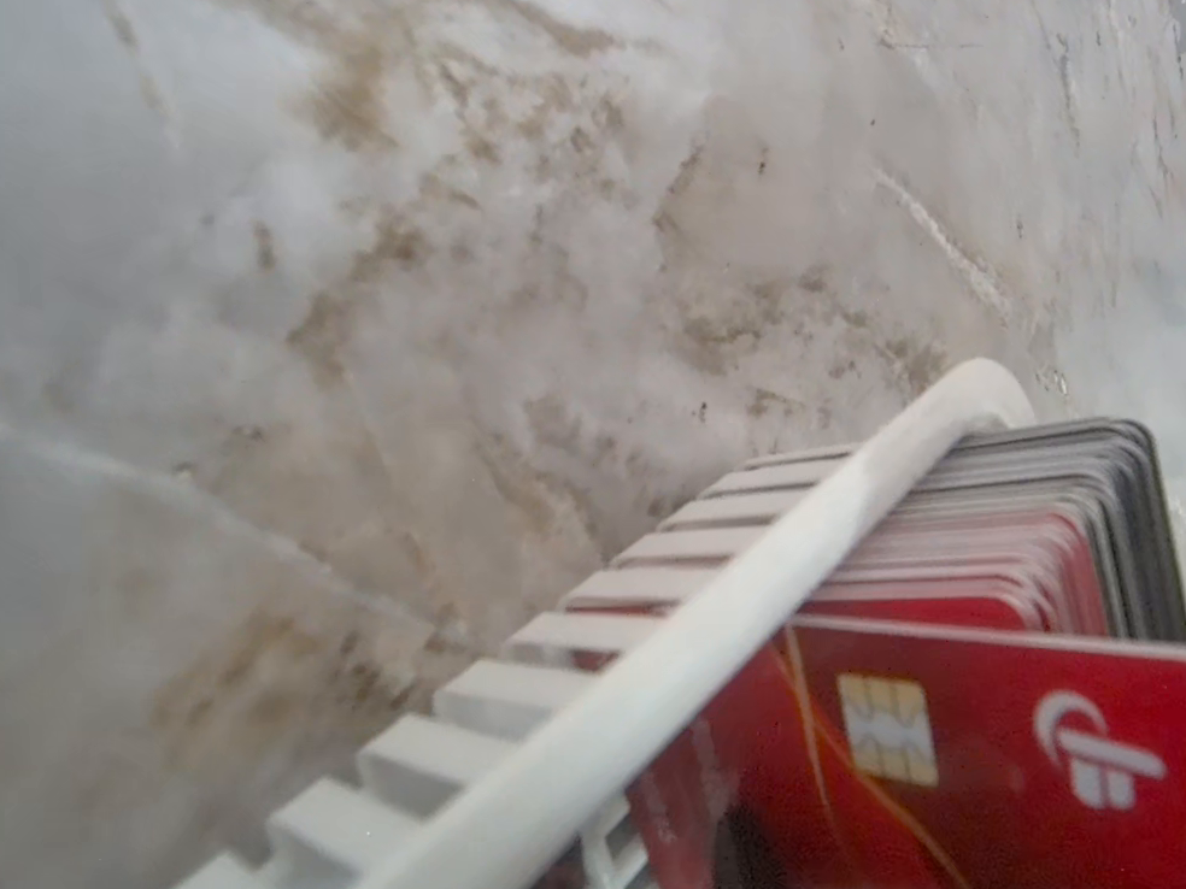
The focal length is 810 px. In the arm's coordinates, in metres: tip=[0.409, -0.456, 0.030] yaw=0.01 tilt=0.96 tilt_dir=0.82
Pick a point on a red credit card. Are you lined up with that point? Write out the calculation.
Red credit card: pixel (993, 794)
Spot straight below the gripper: (610, 843)
Offset right in the picture: about 0.003 m
Offset up in the picture: about 0.014 m
Picture right, in the arm's axes = (cos(yaw), sin(yaw)) = (cos(0.01), sin(0.01)) = (1.000, 0.010)
Picture up, in the arm's axes = (-sin(yaw), cos(yaw)) = (-0.010, 1.000)
Move = offset right * picture right + offset up * picture up = 0.003 * (1.000, 0.010) + 0.014 * (-0.010, 1.000) = (0.003, 0.014) m
Goal = tip + move = (0.409, -0.456) + (0.003, 0.014) = (0.412, -0.442) m
Length of the move = sqrt(0.003^2 + 0.014^2) = 0.014 m
Lined up (within 0.02 m)? 0.014 < 0.02, so yes
